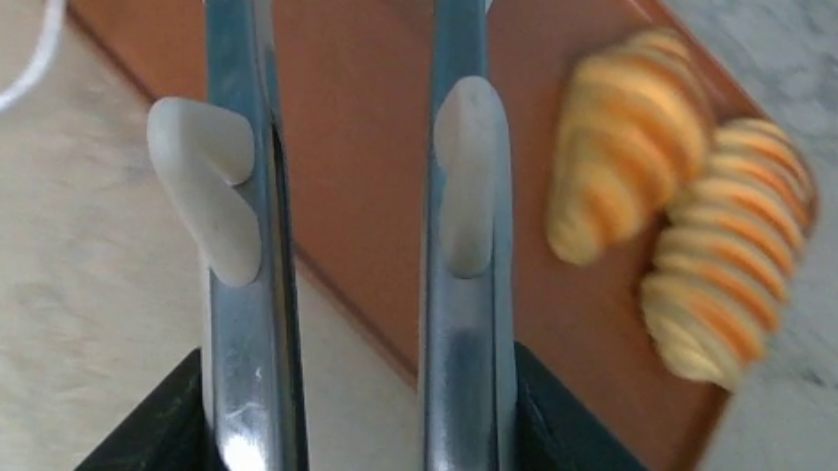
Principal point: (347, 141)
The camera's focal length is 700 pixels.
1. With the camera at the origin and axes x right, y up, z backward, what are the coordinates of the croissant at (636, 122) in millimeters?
(136, 9, -330)
